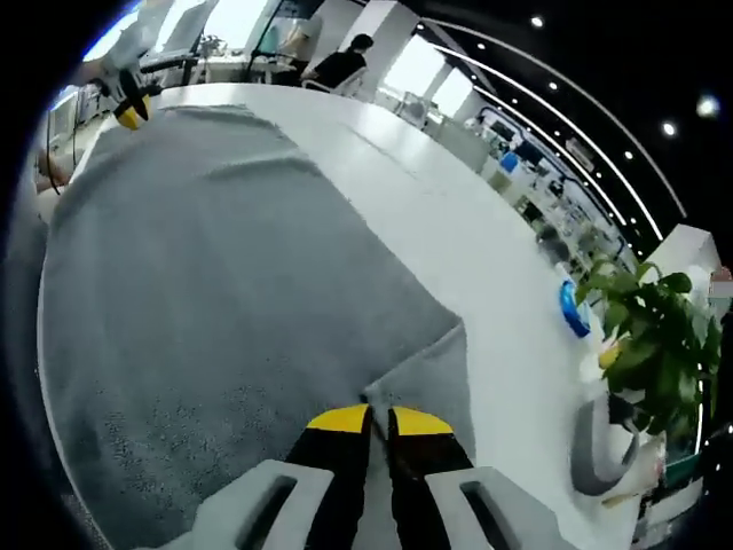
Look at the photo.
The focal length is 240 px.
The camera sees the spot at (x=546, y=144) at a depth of 3899 millimetres.
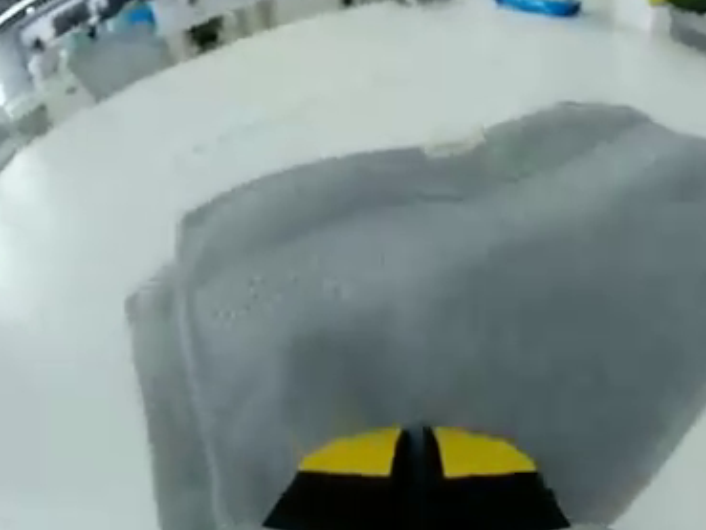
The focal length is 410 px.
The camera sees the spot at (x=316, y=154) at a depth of 304 millimetres.
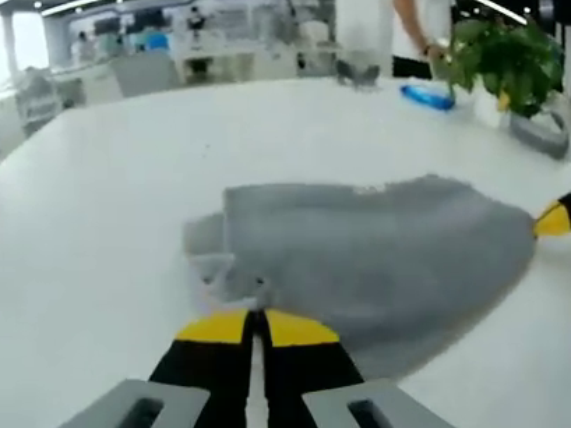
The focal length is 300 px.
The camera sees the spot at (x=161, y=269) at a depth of 248 millimetres.
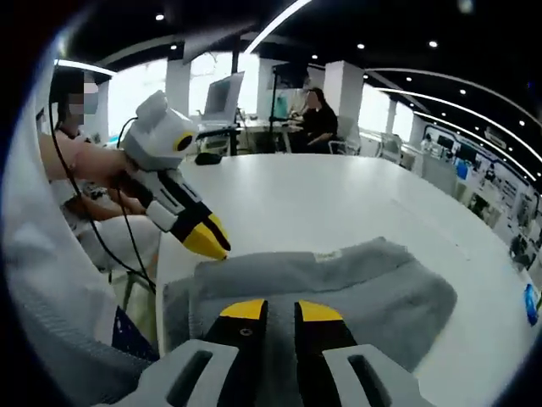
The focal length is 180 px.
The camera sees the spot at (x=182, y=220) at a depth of 157 millimetres.
